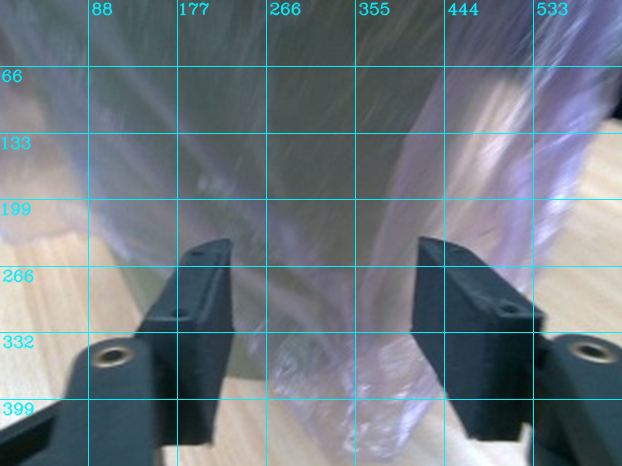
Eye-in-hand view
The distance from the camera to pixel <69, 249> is 28.2 cm.
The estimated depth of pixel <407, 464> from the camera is 18.8 cm.
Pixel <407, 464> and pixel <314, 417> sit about 4.3 cm from each other.
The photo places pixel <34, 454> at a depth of 6.0 cm.
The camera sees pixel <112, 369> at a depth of 6.1 cm.
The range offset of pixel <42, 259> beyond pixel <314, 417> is 7.7 cm.
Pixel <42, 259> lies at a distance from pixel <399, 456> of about 23.7 cm.
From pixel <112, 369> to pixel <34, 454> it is 1.6 cm.
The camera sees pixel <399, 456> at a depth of 19.0 cm.
